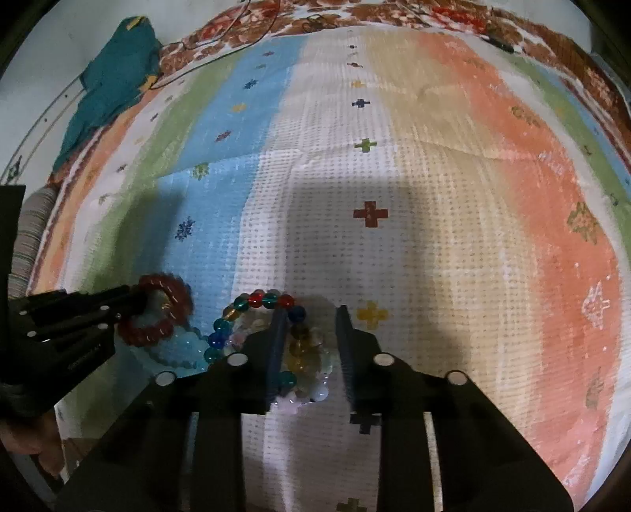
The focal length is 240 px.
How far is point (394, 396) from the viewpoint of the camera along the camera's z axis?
60mm

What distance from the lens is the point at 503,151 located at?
138mm

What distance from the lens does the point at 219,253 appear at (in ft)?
0.496

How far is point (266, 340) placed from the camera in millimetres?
88

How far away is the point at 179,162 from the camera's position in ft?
0.690

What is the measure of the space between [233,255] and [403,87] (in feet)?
0.756

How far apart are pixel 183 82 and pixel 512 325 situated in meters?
0.588

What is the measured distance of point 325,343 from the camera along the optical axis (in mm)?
116

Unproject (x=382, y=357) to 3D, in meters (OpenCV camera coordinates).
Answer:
(0.024, 0.035, 0.078)

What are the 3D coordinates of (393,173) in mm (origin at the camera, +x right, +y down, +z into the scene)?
(51, -54, 145)

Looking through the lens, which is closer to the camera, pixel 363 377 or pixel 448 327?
pixel 363 377

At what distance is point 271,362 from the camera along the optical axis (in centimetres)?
7.8

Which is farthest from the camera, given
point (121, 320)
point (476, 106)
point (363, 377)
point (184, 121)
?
point (184, 121)

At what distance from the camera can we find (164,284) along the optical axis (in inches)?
5.72

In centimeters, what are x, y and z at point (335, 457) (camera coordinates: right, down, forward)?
(1.0, 10.1, 9.1)

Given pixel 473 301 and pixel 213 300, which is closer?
pixel 473 301

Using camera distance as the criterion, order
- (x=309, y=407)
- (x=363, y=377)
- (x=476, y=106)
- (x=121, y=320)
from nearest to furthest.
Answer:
(x=363, y=377) → (x=309, y=407) → (x=121, y=320) → (x=476, y=106)

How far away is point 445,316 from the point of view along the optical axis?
109 mm

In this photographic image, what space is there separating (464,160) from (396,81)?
0.445ft

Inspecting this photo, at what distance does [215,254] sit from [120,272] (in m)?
0.113

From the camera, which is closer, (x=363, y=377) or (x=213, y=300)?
(x=363, y=377)

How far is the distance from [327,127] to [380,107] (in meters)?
0.054

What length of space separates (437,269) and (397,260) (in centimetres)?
2.3
